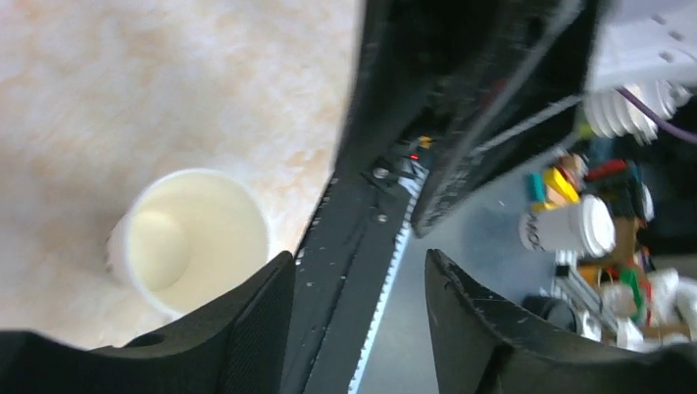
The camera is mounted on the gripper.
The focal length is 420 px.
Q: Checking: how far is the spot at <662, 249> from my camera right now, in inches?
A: 144.6 inches.
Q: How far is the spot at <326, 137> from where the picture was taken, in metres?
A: 0.468 metres.
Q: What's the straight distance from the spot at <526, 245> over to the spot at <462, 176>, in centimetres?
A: 61.3 centimetres.
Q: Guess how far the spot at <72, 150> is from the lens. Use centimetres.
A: 30.7 centimetres.
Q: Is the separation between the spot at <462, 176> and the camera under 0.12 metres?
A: No.
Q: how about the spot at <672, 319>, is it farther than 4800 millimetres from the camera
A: No.
